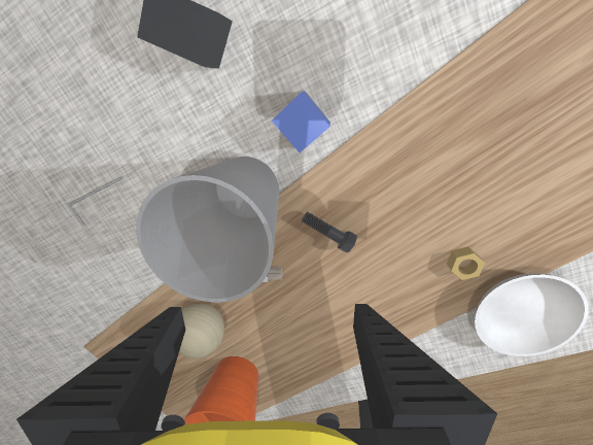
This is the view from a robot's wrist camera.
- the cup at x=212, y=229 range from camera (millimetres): 283
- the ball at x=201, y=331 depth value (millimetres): 325
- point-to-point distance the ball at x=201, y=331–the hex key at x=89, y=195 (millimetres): 183
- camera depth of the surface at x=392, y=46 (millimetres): 251
